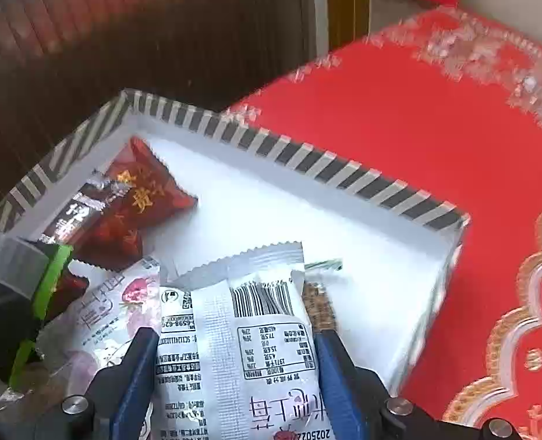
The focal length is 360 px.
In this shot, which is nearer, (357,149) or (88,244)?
(88,244)

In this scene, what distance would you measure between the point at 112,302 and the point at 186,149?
0.390 ft

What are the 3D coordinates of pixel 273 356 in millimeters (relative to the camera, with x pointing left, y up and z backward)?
(-1, -42, -104)

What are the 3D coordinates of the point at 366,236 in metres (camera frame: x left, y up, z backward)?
(-0.050, -0.008, -0.182)

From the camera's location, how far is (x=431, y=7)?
47.6 cm

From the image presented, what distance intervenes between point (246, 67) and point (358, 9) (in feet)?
0.816

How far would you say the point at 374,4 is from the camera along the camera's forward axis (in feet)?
1.855

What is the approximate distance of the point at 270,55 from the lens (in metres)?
0.569

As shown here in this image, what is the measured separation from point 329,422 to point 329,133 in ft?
0.615

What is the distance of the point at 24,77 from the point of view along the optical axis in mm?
299

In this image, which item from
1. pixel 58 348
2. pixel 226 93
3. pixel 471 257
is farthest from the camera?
pixel 226 93

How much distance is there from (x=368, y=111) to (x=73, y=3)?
12.79 inches

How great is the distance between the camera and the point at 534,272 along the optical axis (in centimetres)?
16.6

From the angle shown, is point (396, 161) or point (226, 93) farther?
point (226, 93)

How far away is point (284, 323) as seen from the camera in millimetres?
112

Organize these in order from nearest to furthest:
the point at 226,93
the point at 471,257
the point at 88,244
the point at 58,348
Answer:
the point at 58,348 < the point at 88,244 < the point at 471,257 < the point at 226,93

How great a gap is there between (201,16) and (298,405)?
482mm

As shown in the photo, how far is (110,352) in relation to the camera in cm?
12.3

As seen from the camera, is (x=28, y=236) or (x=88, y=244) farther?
(x=28, y=236)

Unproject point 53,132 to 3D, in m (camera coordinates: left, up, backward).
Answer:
(0.256, 0.111, -0.363)

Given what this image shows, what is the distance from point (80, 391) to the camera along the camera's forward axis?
113 millimetres

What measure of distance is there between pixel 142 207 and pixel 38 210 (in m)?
0.090

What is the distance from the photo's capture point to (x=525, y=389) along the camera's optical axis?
12.8 centimetres
